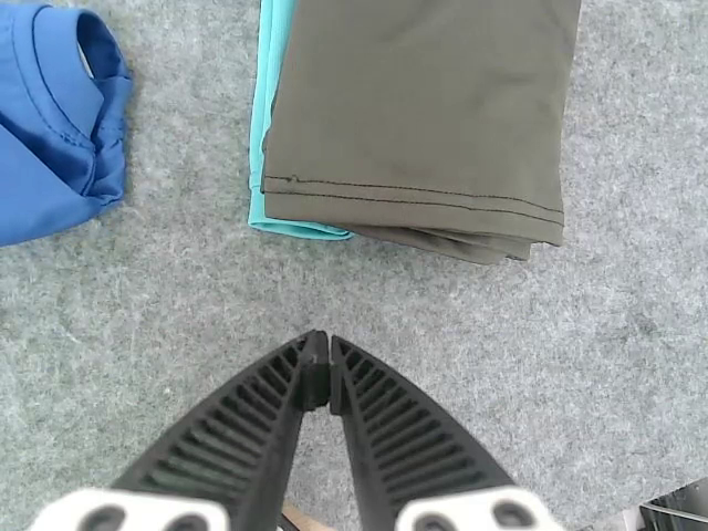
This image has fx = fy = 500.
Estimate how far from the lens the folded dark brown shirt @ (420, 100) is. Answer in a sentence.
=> From the lens, the folded dark brown shirt @ (420, 100) is about 24.0 cm away.
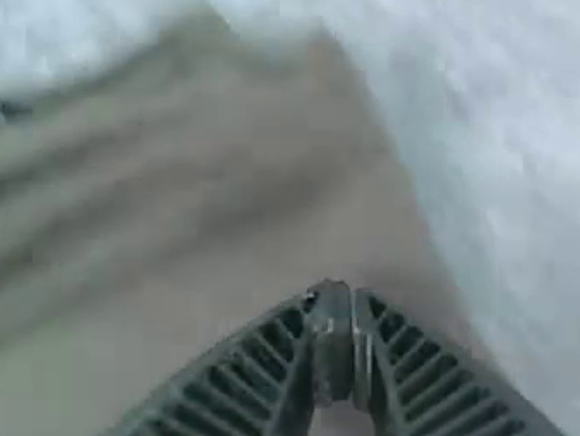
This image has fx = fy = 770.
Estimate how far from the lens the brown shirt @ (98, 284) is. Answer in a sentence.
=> From the lens, the brown shirt @ (98, 284) is about 15.9 cm away.
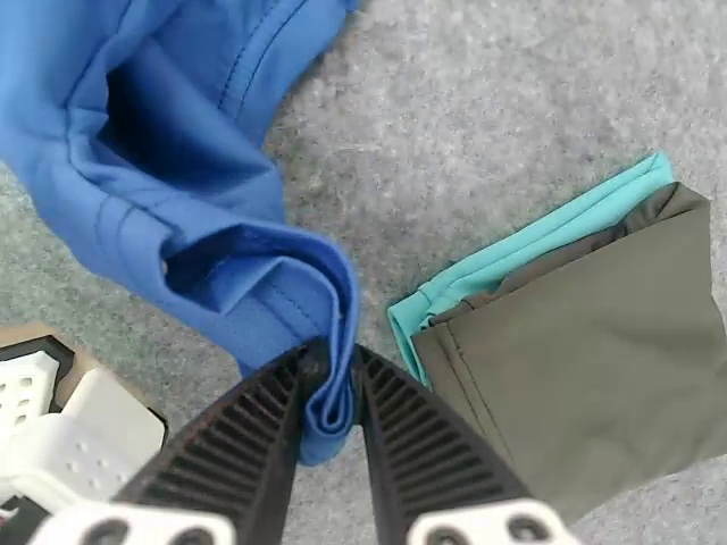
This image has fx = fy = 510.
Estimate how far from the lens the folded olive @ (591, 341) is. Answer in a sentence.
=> From the lens, the folded olive @ (591, 341) is about 25.5 cm away.
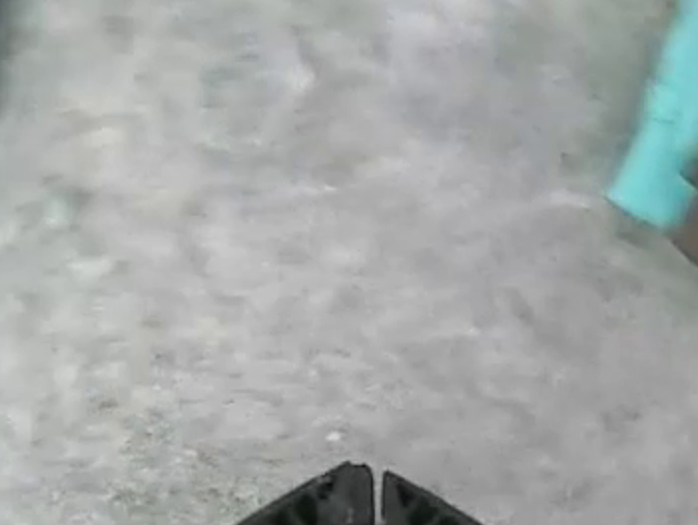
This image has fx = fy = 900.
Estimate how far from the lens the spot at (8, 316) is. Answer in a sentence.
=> From the lens, the spot at (8, 316) is about 22.3 cm away.
